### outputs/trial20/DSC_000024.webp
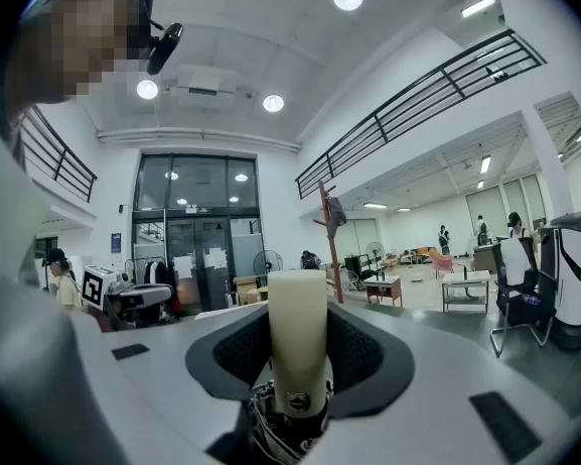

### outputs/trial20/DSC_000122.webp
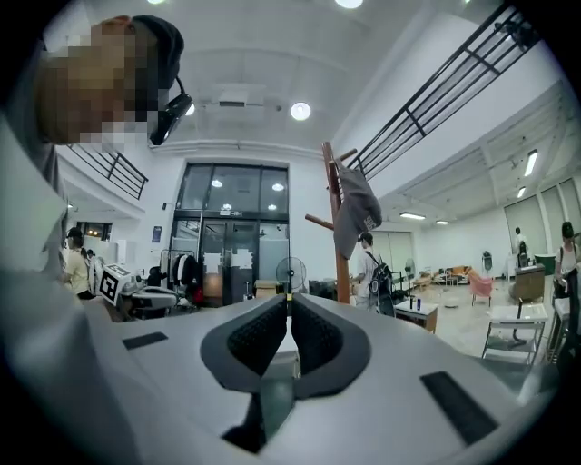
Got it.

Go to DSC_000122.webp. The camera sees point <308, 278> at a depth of 3.61 m.
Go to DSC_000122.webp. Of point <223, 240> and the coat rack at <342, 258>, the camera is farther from point <223, 240>.
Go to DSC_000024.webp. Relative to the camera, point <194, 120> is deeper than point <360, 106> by 0.82 m.
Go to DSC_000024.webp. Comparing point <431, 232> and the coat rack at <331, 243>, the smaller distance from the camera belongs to the coat rack at <331, 243>.
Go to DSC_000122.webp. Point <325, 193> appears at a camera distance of 4.32 m.
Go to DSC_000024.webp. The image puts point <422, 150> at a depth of 1.57 m.
